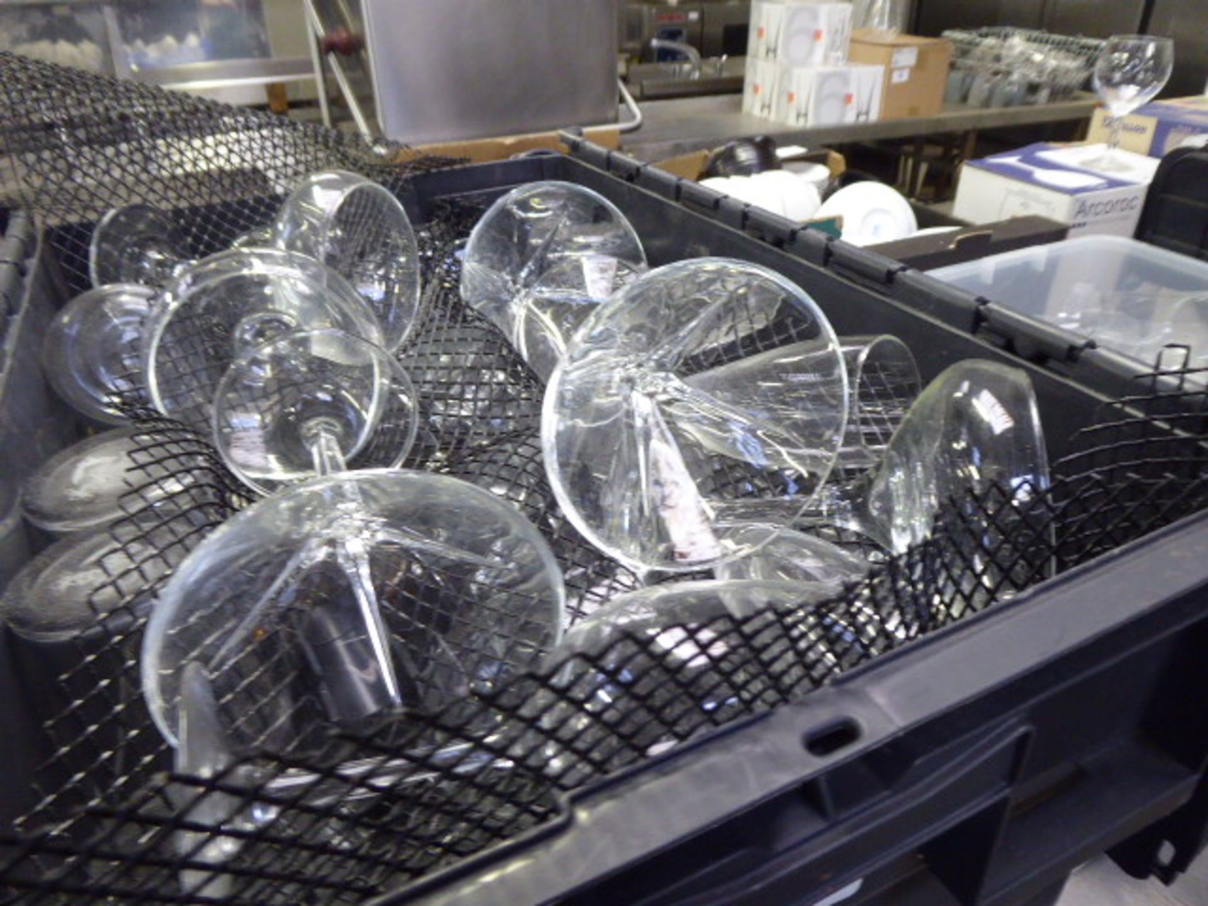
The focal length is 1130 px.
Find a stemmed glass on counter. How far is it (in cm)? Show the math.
Pixel: (1129, 83)
Edge pixels: (1100, 169), (1146, 35)
Size in pixels = √((1146 - 1100)² + (169 - 35)²) = 142 px
Real size ≈ 18.2 cm
Distance = focal length × real size / size in pixels = 1130 × 18.2 / 142 = 144.8 cm
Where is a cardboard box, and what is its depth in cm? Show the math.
Pixel: (1049, 198)
Edge pixels: (957, 186), (1146, 191)
Size in pixels = √((1146 - 957)² + (191 - 186)²) = 189 px
Real size ≈ 22.8 cm
Distance = focal length × real size / size in pixels = 1130 × 22.8 / 189 = 136.3 cm
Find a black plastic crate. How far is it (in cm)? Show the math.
Pixel: (887, 278)
Edge pixels: (563, 138), (1129, 379)
Size in pixels = √((1129 - 563)² + (379 - 138)²) = 615 px
Real size ≈ 41.5 cm
Distance = focal length × real size / size in pixels = 1130 × 41.5 / 615 = 76.3 cm
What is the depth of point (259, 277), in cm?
74.5
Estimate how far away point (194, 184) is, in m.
0.960
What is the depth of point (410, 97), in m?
1.518
